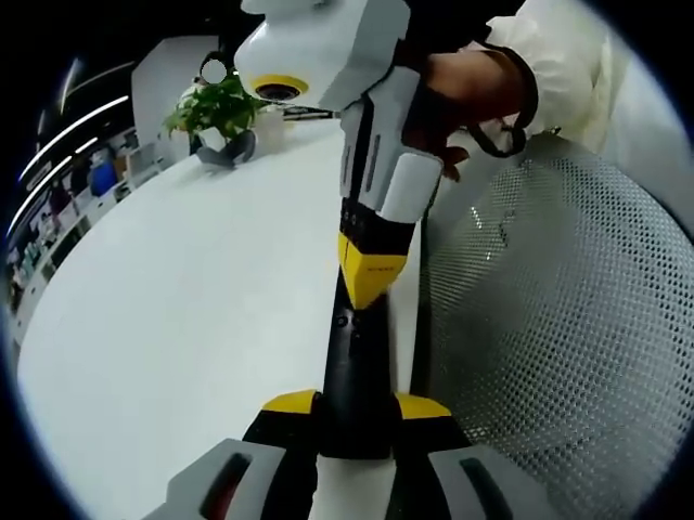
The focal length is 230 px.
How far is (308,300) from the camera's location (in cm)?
17.7

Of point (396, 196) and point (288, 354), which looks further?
point (288, 354)

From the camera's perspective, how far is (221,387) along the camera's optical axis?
0.399ft

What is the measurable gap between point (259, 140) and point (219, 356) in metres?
0.595

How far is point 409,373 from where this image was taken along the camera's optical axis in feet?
0.432

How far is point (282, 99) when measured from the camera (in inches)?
3.38

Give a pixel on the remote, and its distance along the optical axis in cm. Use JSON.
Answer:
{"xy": [355, 358], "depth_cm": 11.5}

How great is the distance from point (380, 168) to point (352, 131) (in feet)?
0.164

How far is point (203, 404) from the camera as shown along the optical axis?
0.110m

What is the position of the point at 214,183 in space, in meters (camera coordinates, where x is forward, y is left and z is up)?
(0.401, 0.318, 0.210)

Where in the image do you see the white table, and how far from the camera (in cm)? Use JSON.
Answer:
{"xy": [184, 293], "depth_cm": 18.1}

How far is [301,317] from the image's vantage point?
165 mm

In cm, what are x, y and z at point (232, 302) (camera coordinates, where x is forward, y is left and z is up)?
(17.4, 10.7, -2.1)

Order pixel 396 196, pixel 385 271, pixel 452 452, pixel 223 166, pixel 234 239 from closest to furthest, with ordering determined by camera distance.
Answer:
pixel 452 452 < pixel 396 196 < pixel 385 271 < pixel 234 239 < pixel 223 166

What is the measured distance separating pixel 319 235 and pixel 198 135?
0.639 meters

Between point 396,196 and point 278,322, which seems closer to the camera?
point 396,196

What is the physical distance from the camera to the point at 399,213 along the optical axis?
93 millimetres

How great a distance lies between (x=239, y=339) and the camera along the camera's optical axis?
14.9 cm

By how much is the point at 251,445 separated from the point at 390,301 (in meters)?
0.138
